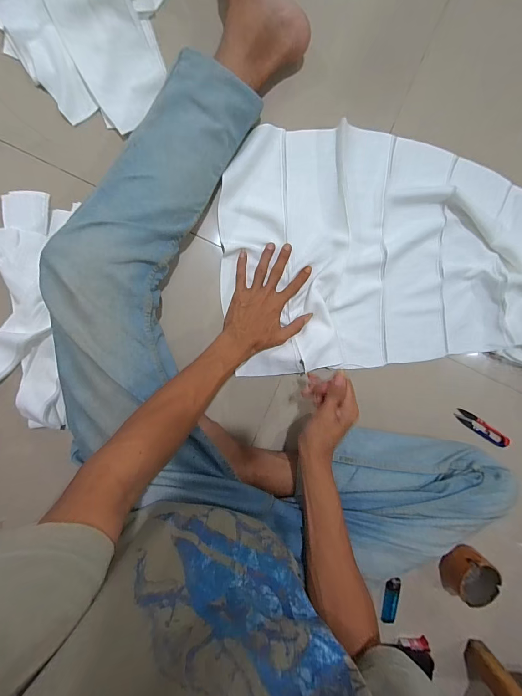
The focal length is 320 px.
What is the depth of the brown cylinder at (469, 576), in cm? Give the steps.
Edges: (443, 556), (495, 599)
Real size ≈ 12.3 cm
Size in the image = √((495 − 443)² + (599 − 556)²) = 67 px
Depth = focal length × real size ÷ size in the image = 320 × 12.3 ÷ 67 = 58.7 cm
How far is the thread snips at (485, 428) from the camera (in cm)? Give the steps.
Edges: (455, 411), (508, 446)
Real size ≈ 11.8 cm
Size in the image = √((508 − 455)² + (446 − 411)²) = 64 px
Depth = focal length × real size ÷ size in the image = 320 × 11.8 ÷ 64 = 59.0 cm
